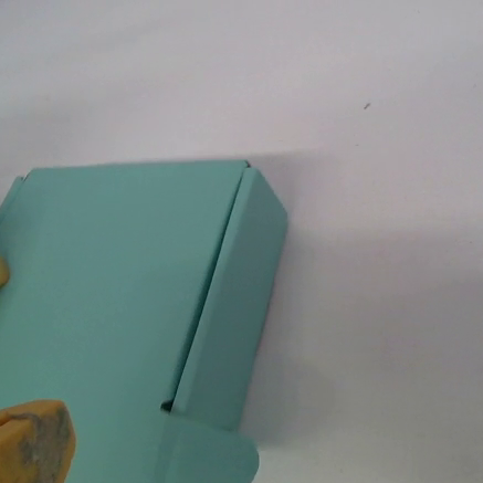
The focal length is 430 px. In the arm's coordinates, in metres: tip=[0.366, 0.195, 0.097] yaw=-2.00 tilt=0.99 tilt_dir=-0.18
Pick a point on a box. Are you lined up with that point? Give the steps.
Box: pixel (118, 300)
Going straight down, the gripper lands at: (364, 454)
Error right in the image ~ -0.086 m
Error up in the image ~ 0.058 m
Image right, in the arm's axes = (cos(yaw), sin(yaw)) = (cos(-2.00), sin(-2.00)) = (-0.416, -0.909)
Image up, in the arm's axes = (-sin(yaw), cos(yaw)) = (0.909, -0.416)
Move = error right * image right + error up * image up = -0.086 * (-0.416, -0.909) + 0.058 * (0.909, -0.416) = (0.088, 0.054) m
New position = tip + move = (0.366, 0.195) + (0.088, 0.054) = (0.454, 0.249) m
Distance to move = sqrt(0.088**2 + 0.054**2) = 0.103 m
Lined up (within 0.02 m)? 0.103 >= 0.02, so no
